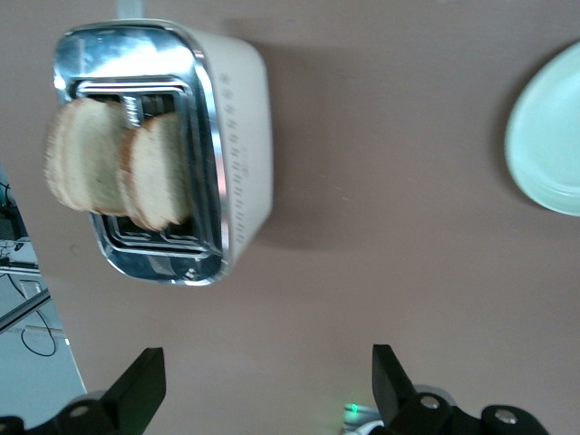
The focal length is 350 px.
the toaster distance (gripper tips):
24.5 cm
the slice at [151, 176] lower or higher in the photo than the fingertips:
higher
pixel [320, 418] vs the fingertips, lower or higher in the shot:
lower
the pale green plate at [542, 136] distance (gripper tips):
41.7 cm
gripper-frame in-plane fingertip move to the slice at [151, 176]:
left: 11.1 cm, up: 8.9 cm
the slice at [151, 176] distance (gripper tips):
20.3 cm
